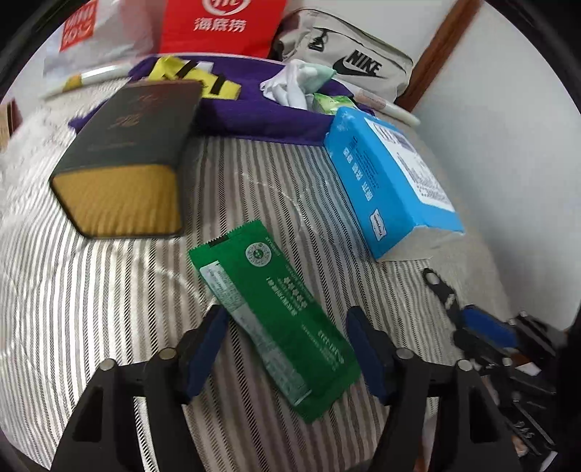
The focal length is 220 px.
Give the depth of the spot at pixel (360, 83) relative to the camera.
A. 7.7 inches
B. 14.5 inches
B
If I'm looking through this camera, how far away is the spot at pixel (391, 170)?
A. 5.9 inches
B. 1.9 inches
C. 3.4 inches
A
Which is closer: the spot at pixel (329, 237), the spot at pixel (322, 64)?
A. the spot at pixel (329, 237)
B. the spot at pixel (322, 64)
A
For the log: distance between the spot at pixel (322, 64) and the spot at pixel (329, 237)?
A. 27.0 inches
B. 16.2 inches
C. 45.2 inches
B
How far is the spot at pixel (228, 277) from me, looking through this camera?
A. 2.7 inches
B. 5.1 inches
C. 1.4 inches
B
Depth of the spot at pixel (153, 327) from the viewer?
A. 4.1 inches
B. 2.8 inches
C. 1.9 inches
A
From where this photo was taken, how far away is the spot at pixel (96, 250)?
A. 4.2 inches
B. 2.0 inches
A
